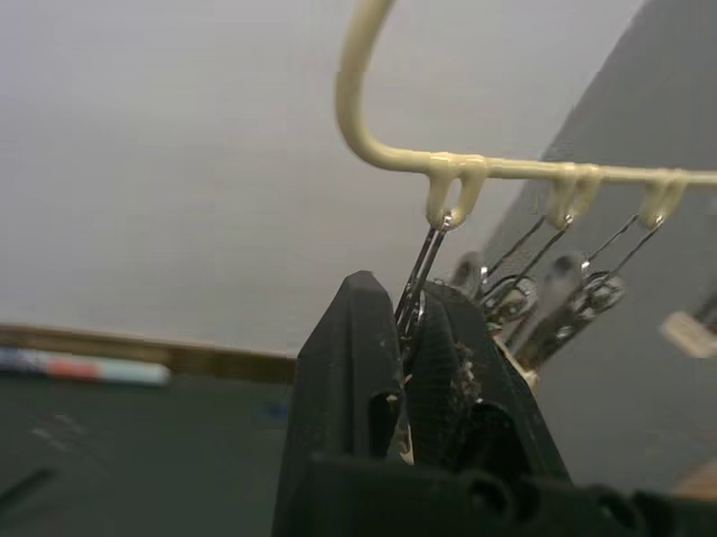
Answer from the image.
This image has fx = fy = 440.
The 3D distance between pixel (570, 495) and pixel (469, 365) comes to 1 inch.
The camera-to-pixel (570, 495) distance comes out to 2 inches.
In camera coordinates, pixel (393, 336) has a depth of 3 inches.
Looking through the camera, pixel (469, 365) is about 3 inches away.
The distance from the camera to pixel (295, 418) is 3 inches.
